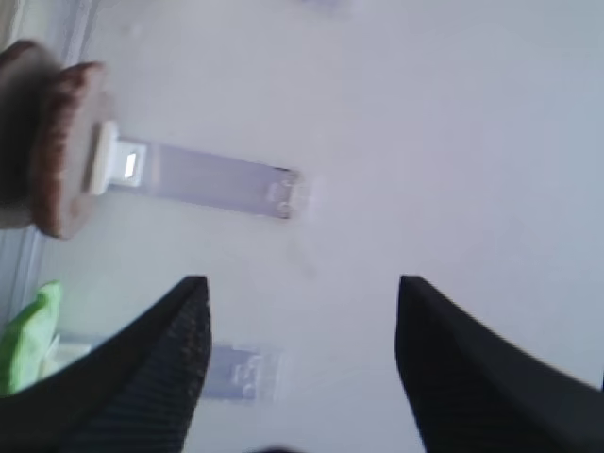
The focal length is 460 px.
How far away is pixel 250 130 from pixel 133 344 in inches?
9.53

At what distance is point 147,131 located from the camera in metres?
0.30

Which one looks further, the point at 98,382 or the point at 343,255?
the point at 343,255

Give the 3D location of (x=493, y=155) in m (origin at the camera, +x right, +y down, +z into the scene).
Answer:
(0.143, -0.043, 0.351)

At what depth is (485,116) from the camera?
0.35 m

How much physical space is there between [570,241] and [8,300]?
40.5 cm

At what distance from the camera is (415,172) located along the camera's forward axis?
33.9 centimetres

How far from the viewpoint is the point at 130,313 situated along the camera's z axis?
0.31 metres

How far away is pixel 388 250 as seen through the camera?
33.9 cm

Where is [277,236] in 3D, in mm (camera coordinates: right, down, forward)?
(-19, 17, 322)

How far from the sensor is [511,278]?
1.185 ft

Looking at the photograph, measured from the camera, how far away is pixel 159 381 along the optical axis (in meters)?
0.08

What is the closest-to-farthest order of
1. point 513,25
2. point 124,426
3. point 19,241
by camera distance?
point 124,426 → point 19,241 → point 513,25

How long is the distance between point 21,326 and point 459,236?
0.28 meters

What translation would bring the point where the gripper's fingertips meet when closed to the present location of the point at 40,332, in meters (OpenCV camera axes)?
(-0.131, 0.035, 0.108)

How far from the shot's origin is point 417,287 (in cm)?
10.9

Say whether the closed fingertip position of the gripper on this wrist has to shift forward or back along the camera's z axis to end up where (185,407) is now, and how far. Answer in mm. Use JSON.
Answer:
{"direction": "back", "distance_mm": 23}

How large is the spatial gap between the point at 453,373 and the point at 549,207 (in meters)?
0.33

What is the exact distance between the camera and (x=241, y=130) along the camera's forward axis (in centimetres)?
31.1

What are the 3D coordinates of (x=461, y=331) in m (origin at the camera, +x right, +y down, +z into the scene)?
(0.030, 0.023, 0.089)

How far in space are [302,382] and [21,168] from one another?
224mm

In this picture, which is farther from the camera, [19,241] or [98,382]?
[19,241]

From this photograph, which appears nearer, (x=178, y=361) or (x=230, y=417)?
(x=178, y=361)

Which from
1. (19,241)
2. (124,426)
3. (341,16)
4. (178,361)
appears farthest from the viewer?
(341,16)

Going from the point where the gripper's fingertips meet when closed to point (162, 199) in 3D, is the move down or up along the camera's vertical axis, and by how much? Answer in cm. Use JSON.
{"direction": "up", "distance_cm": 3.3}

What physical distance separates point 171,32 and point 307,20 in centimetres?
9.0

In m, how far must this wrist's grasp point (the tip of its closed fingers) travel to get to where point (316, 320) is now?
0.22
